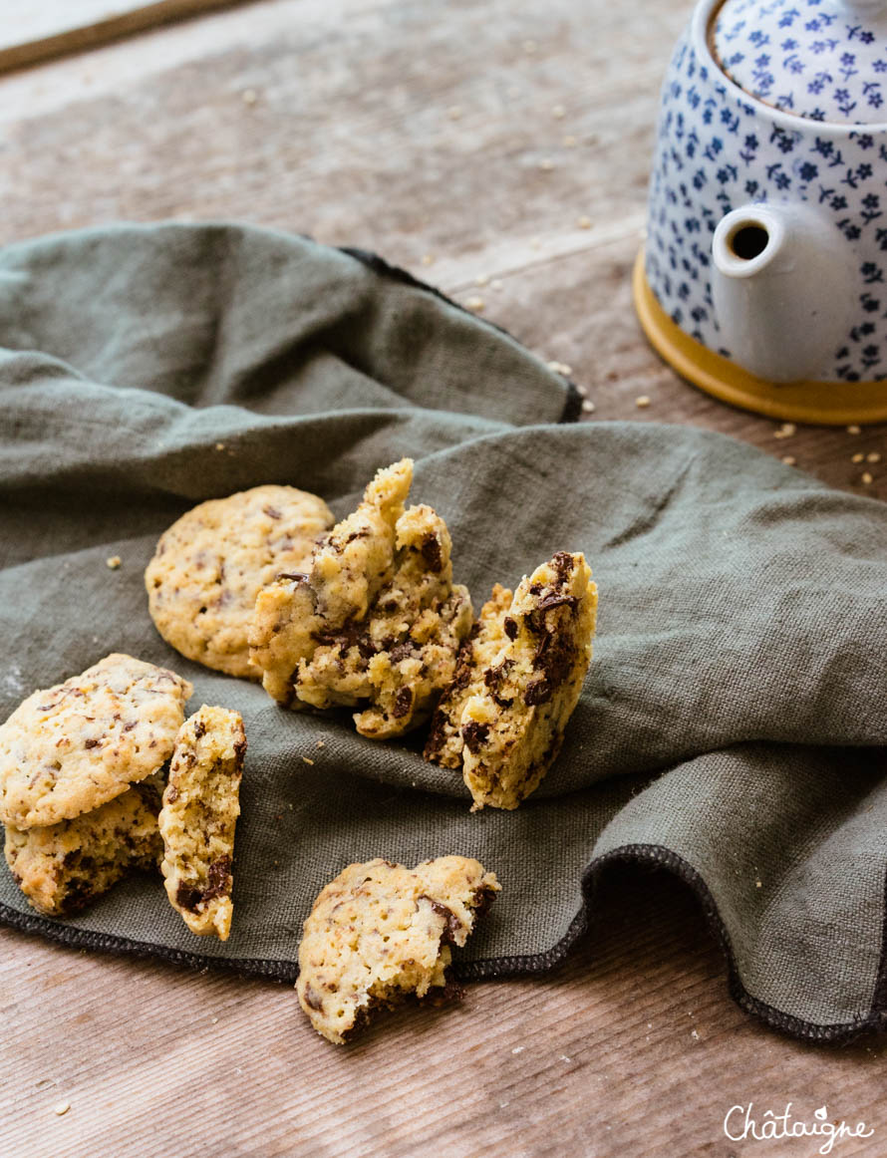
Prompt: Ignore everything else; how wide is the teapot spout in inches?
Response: About 1.4 inches.

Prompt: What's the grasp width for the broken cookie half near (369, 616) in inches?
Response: About 1.9 inches.

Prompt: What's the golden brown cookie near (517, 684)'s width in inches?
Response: About 1.2 inches.

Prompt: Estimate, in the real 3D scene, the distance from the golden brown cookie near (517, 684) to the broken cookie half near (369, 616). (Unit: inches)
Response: About 1.8 inches.

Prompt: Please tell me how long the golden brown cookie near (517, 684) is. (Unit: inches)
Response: About 2.6 inches.

